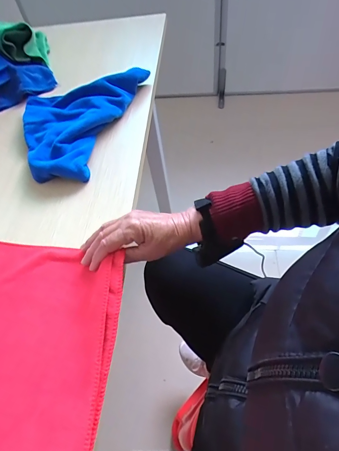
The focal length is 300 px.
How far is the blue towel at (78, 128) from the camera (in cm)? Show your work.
Endpoints: (35, 180), (149, 72)
Real size ~ 31.8 cm
Size in the image = sqrt((149 - 35)**2 + (180 - 72)**2) = 157 px
Depth = focal length * real size / size in the image = 300 * 31.8 / 157 = 60.8 cm
